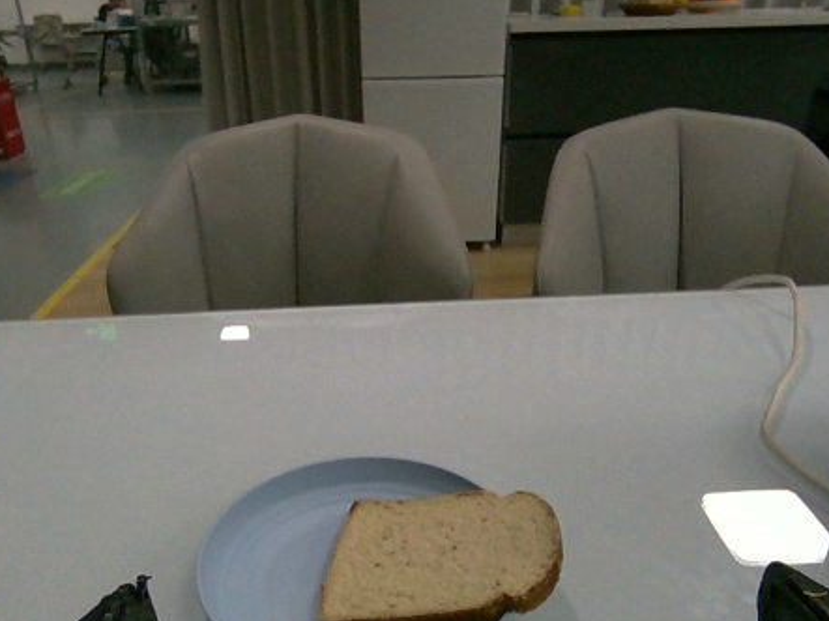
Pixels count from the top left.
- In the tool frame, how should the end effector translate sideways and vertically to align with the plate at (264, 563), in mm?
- left 73 millimetres / down 247 millimetres
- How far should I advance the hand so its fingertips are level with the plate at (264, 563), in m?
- ~0.284 metres
